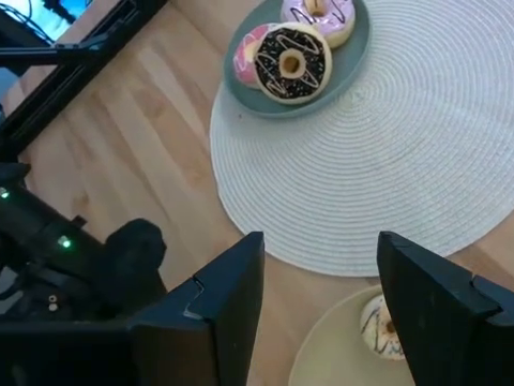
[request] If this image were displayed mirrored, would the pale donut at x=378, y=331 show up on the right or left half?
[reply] left
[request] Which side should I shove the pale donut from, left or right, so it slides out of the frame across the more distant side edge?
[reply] right
